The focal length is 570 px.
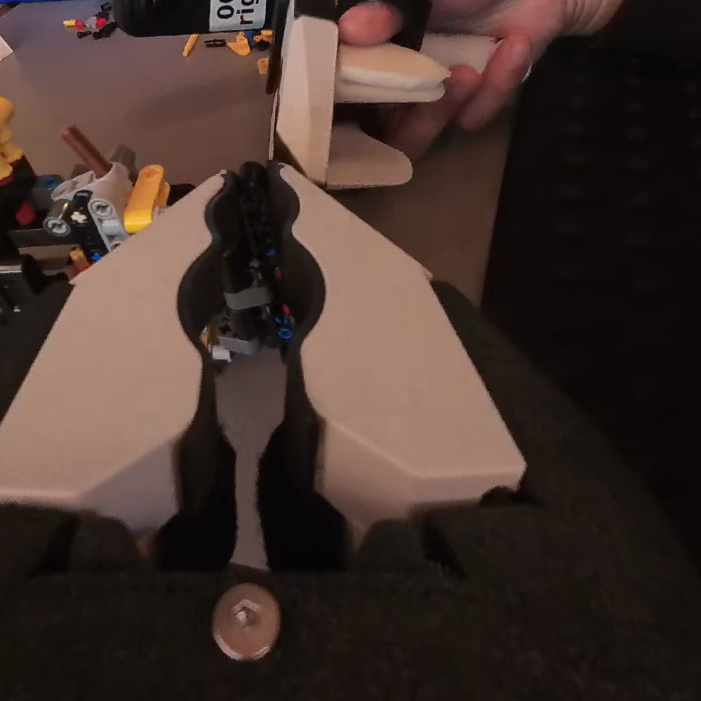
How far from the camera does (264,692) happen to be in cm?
5.2

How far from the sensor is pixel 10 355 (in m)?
0.076

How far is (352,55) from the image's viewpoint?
183 millimetres

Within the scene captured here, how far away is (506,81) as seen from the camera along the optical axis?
0.800 feet

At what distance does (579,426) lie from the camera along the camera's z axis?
81 millimetres

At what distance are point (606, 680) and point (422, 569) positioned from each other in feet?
0.053

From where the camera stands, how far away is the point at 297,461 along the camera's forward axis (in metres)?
0.202

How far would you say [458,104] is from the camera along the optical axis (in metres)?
0.248

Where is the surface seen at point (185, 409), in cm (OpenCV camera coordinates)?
(-2.2, 0.7, 7.4)

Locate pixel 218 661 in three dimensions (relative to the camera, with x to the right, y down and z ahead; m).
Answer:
(-0.012, 0.025, 0.053)

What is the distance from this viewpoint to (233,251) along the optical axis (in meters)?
0.139

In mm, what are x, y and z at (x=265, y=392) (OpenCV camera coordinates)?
(-34, 13, 219)

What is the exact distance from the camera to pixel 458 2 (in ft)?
0.719
